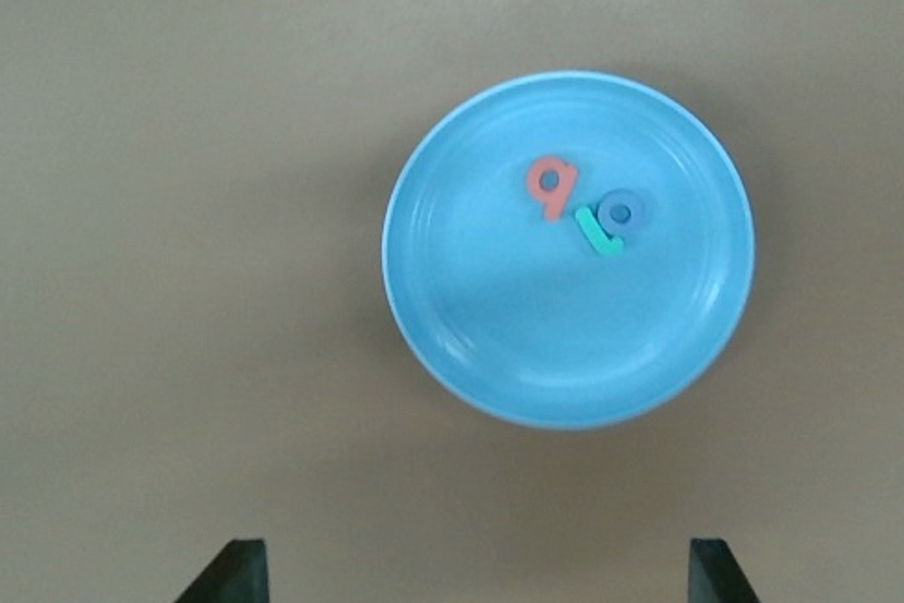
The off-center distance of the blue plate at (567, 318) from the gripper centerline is 3 cm to the right.
